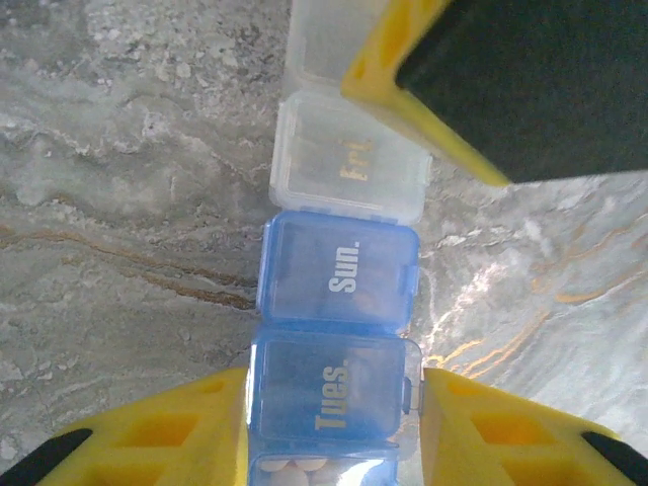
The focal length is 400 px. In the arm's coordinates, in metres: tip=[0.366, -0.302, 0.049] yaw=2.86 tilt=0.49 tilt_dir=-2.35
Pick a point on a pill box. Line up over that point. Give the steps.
Pill box: pixel (339, 267)
Going straight down, the gripper lands at: (334, 393)
Error right in the picture ≈ 0.004 m
Error up in the picture ≈ 0.029 m
Picture right, in the arm's axes = (cos(yaw), sin(yaw)) = (cos(2.86), sin(2.86)) = (-0.961, 0.278)
Picture up, in the arm's axes = (-sin(yaw), cos(yaw)) = (-0.278, -0.961)
Move = error right * picture right + error up * picture up = 0.004 * (-0.961, 0.278) + 0.029 * (-0.278, -0.961) = (-0.012, -0.027) m
Target = tip + move = (0.366, -0.302) + (-0.012, -0.027) = (0.354, -0.329) m
Distance to move = sqrt((-0.012)^2 + (-0.027)^2) = 0.030 m
Already lined up (within 0.02 m)? 0.030 >= 0.02, so no
